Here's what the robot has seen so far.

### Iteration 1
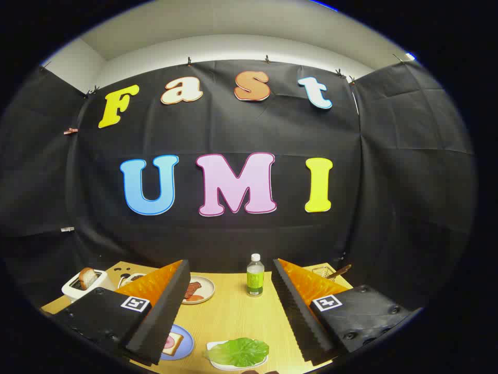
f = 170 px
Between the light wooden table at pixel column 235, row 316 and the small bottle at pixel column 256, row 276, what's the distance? 0.184 meters
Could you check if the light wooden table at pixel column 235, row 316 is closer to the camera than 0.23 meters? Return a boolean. false
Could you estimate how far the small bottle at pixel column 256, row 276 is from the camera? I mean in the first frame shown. 0.483 meters
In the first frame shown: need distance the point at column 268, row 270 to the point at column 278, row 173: 0.550 meters

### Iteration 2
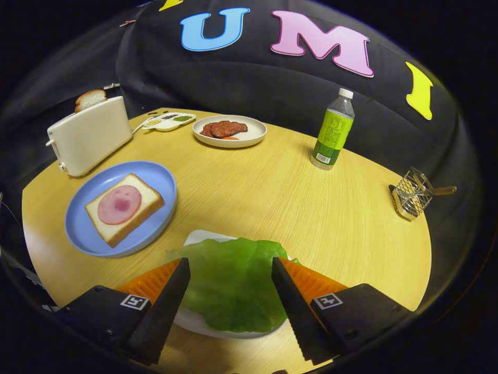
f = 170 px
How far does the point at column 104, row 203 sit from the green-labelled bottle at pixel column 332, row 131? 0.439 meters
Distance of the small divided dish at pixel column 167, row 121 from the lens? 0.482 meters
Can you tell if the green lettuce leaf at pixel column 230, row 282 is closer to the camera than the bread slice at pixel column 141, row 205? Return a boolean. true
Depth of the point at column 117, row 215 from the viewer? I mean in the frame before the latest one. 0.706 meters

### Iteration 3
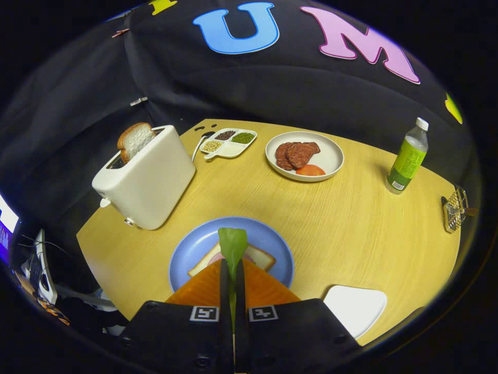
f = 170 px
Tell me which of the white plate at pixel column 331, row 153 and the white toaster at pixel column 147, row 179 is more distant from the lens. the white plate

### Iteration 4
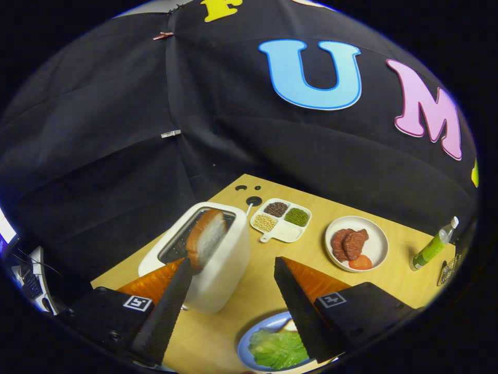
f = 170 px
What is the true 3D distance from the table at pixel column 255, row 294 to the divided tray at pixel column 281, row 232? 0.199 meters
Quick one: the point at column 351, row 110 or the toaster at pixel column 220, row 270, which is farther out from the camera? the point at column 351, row 110

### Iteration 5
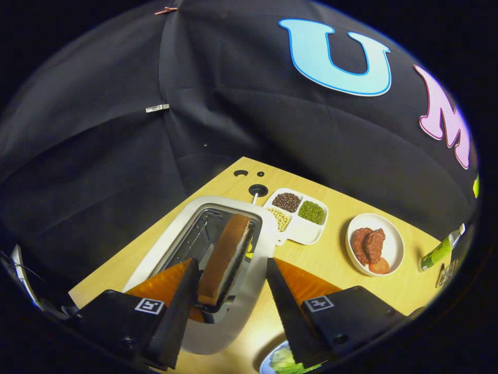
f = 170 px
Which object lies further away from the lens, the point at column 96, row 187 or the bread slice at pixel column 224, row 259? the point at column 96, row 187
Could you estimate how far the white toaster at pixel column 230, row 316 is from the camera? 0.094 meters
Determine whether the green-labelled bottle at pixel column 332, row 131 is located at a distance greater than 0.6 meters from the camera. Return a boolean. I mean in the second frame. false
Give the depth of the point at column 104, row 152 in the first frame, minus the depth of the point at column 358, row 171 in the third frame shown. 0.315 meters
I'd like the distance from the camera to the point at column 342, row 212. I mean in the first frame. 0.805 meters
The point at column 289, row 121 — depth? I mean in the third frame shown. 0.588 meters
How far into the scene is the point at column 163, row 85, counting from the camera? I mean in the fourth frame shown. 0.602 meters
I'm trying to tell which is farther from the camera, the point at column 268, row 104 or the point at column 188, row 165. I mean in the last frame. the point at column 188, row 165
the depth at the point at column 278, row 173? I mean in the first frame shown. 0.763 meters
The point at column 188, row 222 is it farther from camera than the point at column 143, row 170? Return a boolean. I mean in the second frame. false
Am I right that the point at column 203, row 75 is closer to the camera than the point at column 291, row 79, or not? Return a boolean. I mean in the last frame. false
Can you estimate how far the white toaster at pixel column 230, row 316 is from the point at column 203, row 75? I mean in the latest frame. 0.742 meters
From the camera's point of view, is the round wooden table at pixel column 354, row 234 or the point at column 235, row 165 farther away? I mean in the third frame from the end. the point at column 235, row 165
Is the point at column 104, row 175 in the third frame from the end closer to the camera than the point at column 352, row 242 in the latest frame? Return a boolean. true
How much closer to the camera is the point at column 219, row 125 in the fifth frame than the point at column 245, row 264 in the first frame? 0.118 meters
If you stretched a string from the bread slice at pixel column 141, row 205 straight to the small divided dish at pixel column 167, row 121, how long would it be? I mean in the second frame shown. 0.415 meters
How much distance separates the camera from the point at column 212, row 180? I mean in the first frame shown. 0.736 meters
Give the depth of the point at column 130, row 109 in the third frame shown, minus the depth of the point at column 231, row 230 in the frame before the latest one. 0.402 meters
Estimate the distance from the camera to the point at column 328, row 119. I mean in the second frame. 0.296 meters
